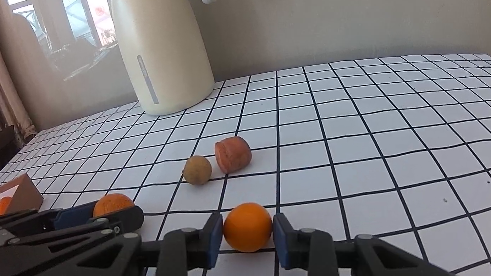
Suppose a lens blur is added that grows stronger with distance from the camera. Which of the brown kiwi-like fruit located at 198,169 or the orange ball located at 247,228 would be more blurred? the brown kiwi-like fruit
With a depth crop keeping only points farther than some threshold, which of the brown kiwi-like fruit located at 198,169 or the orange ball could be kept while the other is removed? the brown kiwi-like fruit
